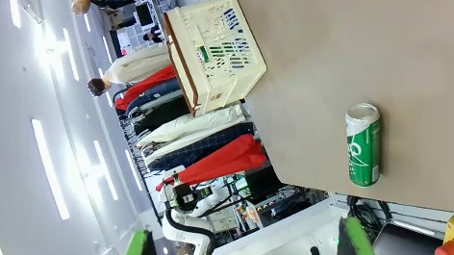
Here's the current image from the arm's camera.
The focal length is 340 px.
The physical width of the can comes out to 5 cm.
From the basket at (214,55) to the can at (363,117) it is 48 cm.
Looking through the camera, the can is about 52 cm away.
